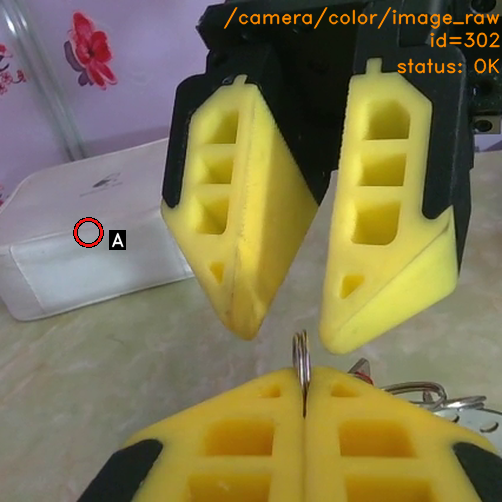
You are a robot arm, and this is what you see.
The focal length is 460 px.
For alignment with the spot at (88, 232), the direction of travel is left.
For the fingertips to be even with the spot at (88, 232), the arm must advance 0.322 meters.
